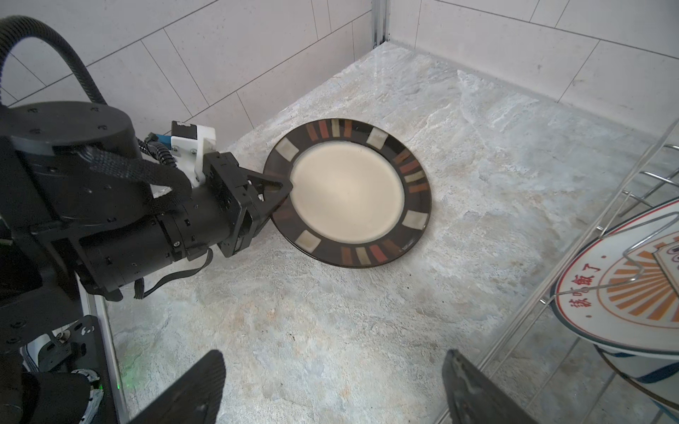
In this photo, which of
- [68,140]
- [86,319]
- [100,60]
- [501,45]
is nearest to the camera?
[68,140]

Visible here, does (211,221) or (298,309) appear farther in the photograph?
(298,309)

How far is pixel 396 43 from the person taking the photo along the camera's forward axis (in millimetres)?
577

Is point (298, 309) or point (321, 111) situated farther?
point (321, 111)

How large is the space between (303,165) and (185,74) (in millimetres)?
278

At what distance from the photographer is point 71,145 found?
0.419ft

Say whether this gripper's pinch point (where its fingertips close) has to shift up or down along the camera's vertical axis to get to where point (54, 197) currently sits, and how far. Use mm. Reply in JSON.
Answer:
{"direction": "up", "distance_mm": 68}

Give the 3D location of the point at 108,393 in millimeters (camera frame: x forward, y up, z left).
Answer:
(272, -175, 251)

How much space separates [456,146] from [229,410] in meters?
0.444

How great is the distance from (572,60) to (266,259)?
1.785 ft

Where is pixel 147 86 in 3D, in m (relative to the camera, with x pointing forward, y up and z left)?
(0.390, 0.218, 0.293)

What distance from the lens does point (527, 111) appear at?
38.4cm

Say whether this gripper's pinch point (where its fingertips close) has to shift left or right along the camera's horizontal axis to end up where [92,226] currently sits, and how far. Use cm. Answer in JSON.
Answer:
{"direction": "left", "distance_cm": 15.3}

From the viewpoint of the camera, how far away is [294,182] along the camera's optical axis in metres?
0.325

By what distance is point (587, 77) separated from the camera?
1.202 ft

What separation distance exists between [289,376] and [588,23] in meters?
0.590

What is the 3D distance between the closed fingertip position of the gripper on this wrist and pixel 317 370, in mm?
188

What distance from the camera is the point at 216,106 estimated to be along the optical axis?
47.0 centimetres

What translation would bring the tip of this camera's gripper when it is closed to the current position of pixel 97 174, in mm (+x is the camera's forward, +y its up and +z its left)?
(48, 81, 135)

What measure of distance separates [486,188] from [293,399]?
0.346 m

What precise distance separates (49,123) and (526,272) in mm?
417

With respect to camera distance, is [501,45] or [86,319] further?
[501,45]

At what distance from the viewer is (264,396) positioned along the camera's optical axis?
9.99 inches

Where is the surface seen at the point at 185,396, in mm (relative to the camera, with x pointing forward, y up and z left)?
(70, -46, 42)

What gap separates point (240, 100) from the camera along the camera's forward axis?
49.1cm

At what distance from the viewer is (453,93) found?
432 mm

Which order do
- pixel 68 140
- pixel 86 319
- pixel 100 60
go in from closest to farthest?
pixel 68 140 < pixel 86 319 < pixel 100 60
